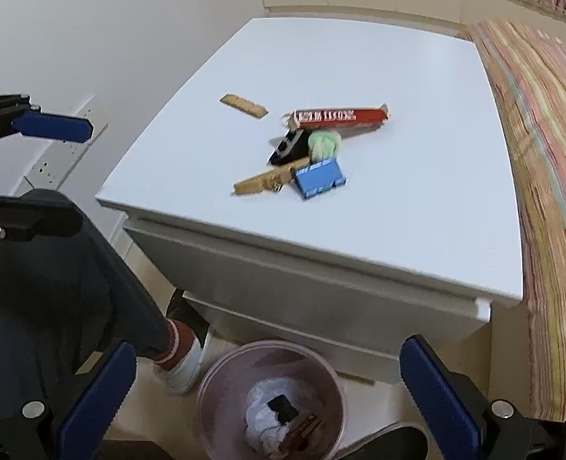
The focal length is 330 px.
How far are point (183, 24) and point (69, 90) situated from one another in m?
0.512

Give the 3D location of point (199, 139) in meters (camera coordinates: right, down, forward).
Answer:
(-0.074, -0.082, 0.282)

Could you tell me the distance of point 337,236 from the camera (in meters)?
0.209

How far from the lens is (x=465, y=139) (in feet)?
0.817

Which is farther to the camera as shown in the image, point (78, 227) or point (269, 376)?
point (269, 376)

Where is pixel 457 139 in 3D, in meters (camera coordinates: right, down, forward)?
(0.152, -0.081, 0.250)

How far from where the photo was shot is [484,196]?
0.214 m

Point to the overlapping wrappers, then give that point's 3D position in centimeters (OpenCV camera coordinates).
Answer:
(309, 150), at (1.9, -5.8, 23.4)

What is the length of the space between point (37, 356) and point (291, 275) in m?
0.235

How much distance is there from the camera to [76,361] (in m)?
0.276

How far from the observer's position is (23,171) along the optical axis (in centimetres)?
47.8

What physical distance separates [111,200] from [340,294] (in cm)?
20.9

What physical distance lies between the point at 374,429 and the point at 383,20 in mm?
1754

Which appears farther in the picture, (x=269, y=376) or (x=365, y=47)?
(x=269, y=376)

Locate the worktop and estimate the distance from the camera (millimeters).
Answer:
[373,236], 206 millimeters

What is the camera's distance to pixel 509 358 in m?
0.393

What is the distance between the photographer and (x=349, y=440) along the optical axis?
1.701 ft

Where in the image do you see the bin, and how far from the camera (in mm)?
[271, 409], 555 mm

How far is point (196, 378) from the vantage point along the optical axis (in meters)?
0.604
